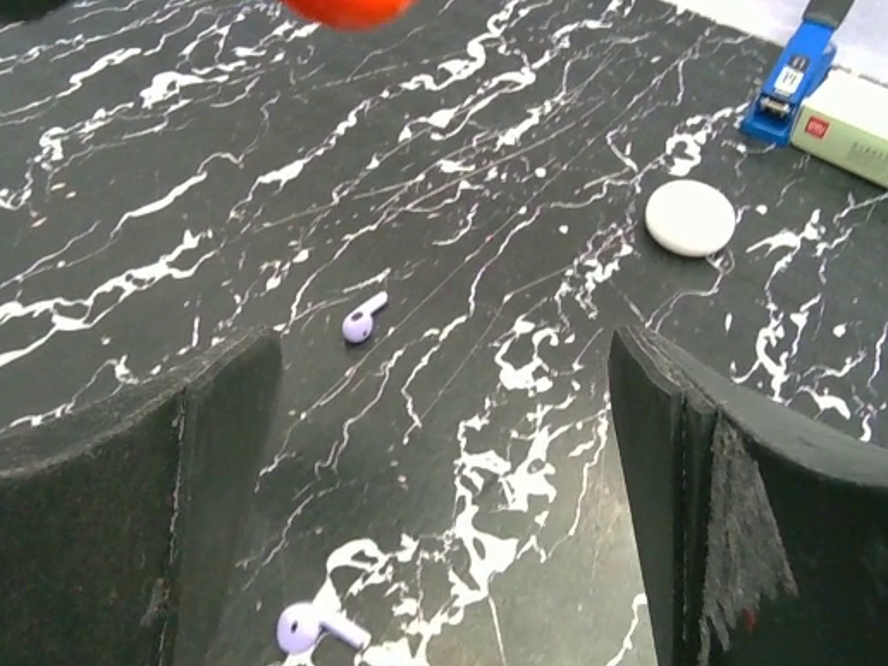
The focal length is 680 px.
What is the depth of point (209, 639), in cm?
10.6
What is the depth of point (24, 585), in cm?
6.2
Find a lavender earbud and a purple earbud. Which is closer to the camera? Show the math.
Lavender earbud: pixel (302, 623), depth ≈ 24.1 cm
Purple earbud: pixel (360, 322), depth ≈ 32.2 cm
Comparison: 24.1 < 32.2
Closer to the camera: lavender earbud
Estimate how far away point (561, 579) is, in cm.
26.4
